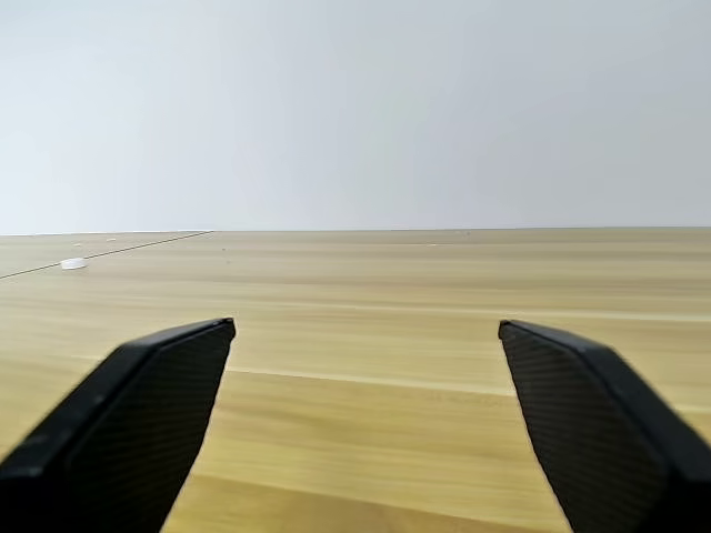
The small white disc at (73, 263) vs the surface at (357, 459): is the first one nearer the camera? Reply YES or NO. NO.
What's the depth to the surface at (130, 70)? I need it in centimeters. 59.3 cm.
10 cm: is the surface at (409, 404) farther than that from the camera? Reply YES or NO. YES.
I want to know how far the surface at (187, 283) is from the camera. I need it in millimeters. 384 mm.
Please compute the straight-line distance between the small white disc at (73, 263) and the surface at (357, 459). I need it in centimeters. 53.9 cm.
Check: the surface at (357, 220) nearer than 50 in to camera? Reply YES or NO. YES.
